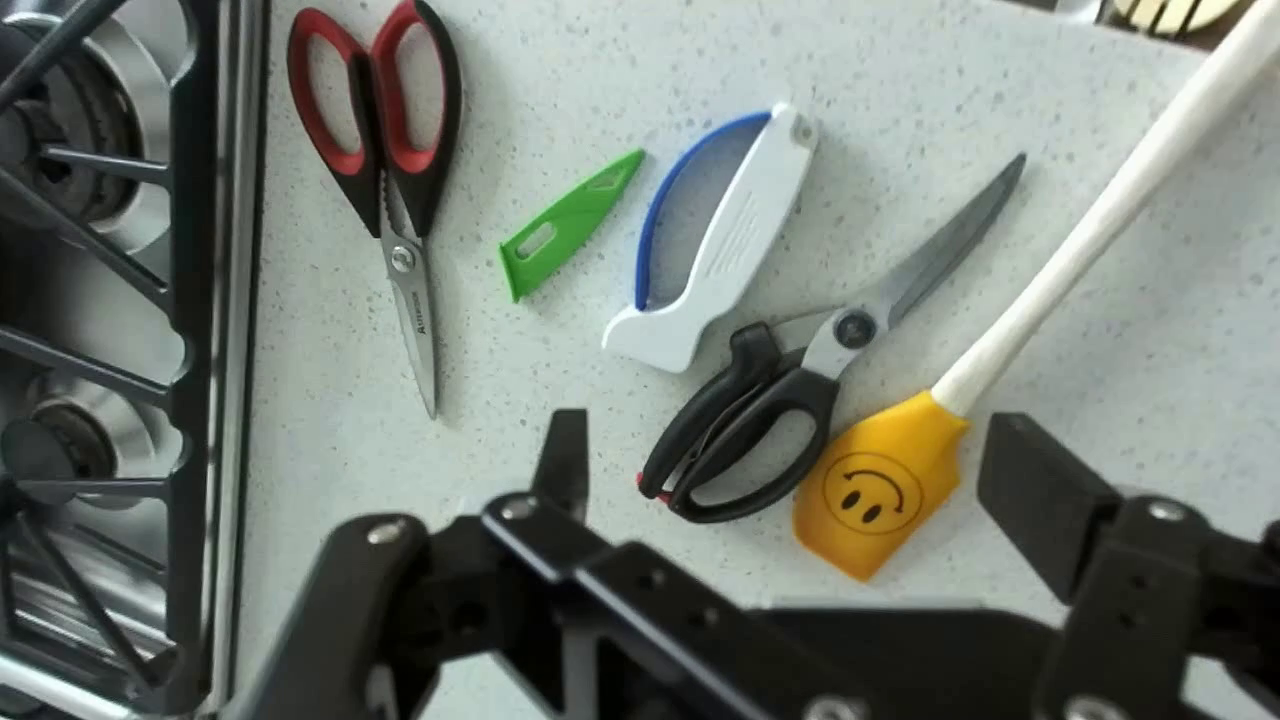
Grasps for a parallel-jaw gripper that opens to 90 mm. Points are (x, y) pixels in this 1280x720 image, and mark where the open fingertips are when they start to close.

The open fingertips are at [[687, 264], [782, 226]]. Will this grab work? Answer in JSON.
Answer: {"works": false, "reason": "too_narrow"}

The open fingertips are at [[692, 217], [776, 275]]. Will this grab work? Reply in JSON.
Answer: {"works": true}

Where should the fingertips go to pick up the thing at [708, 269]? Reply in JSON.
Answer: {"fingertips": [[630, 201], [773, 285]]}

